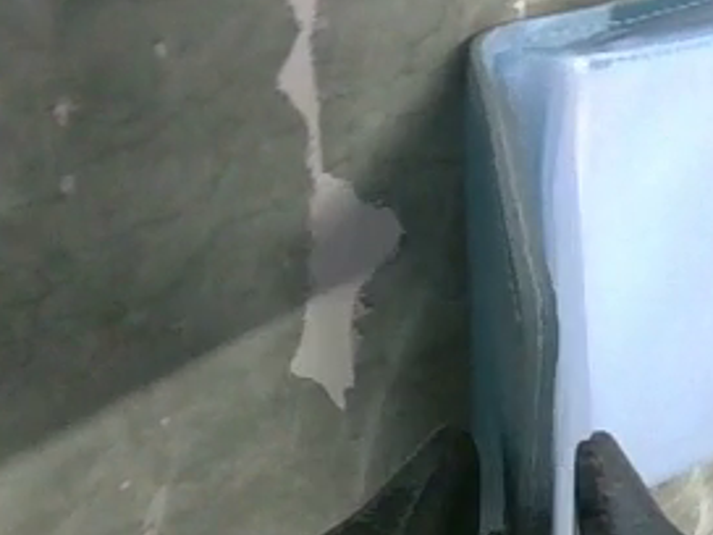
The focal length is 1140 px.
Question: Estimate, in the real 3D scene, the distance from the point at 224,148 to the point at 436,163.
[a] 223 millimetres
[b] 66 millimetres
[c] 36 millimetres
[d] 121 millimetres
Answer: c

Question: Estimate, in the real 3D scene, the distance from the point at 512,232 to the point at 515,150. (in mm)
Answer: 16 millimetres

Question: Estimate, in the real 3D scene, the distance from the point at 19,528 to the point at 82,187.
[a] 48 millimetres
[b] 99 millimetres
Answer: a

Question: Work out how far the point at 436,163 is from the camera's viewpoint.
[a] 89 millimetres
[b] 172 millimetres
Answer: b

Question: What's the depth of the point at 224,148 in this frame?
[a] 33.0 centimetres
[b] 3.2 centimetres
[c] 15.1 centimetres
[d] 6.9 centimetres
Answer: c

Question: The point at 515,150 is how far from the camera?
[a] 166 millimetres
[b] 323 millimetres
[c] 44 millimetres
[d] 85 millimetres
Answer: a

